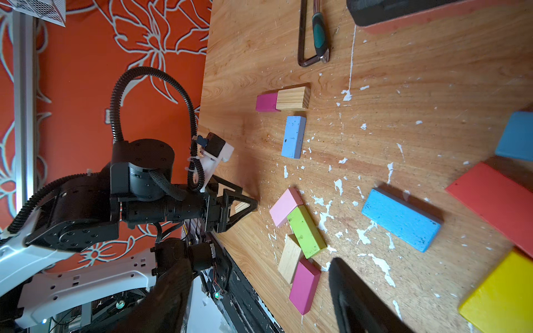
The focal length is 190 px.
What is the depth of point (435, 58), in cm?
17.4
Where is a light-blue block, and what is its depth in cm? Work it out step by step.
Position in the image: (293, 137)
Edges: (290, 157), (297, 116)
Apparent size = sqrt((297 - 290)**2 + (157 - 116)**2) = 42 px
Actual size ~ 6.1 cm
Distance = focal length * actual size / apparent size = 190 * 6.1 / 42 = 27.6 cm
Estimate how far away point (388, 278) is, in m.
0.193
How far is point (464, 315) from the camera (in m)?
0.140
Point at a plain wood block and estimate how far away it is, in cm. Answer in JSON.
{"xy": [291, 98], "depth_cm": 29.6}
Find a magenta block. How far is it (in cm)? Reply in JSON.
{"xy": [266, 102], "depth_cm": 34.4}
